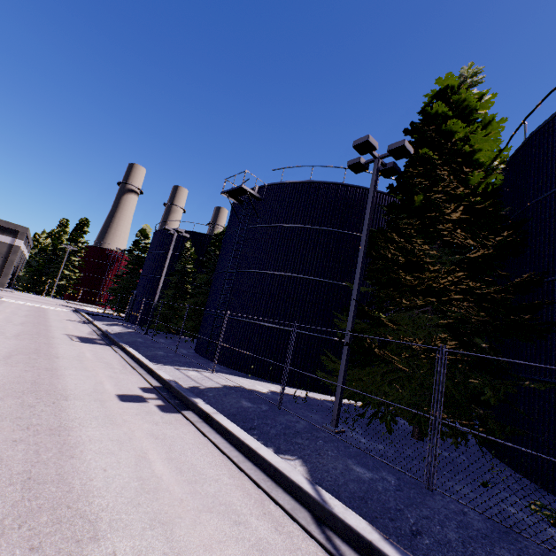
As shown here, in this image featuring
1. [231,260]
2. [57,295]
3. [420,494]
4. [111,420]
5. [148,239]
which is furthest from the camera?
[57,295]

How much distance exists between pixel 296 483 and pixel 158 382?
713 cm

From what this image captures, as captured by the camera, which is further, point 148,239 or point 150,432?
point 148,239

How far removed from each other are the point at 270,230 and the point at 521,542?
15.9 meters

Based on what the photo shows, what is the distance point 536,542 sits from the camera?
489 cm

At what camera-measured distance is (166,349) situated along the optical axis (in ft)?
62.3

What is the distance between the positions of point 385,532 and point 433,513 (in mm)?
1240

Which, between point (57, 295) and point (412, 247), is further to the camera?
point (57, 295)

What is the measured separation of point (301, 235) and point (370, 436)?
11064 millimetres

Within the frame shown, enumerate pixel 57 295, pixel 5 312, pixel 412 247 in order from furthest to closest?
1. pixel 57 295
2. pixel 5 312
3. pixel 412 247

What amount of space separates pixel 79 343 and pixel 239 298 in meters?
8.90

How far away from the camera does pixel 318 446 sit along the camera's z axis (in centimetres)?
754

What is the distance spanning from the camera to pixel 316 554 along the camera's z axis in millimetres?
3802

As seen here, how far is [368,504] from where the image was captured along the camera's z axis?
17.6 feet

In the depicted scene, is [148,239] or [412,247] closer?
[412,247]

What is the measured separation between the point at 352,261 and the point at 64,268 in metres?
59.7

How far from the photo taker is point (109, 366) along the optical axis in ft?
37.5

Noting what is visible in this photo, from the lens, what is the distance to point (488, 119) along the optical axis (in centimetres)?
1126

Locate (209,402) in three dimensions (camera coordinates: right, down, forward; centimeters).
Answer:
(-242, 440, 1003)

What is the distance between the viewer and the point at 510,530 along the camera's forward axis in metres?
5.27

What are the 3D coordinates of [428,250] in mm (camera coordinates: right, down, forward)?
(5763, -1035, 10861)

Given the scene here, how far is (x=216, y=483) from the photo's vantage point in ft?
16.2

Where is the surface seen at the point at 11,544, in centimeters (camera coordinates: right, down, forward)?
(-282, 282, 301)
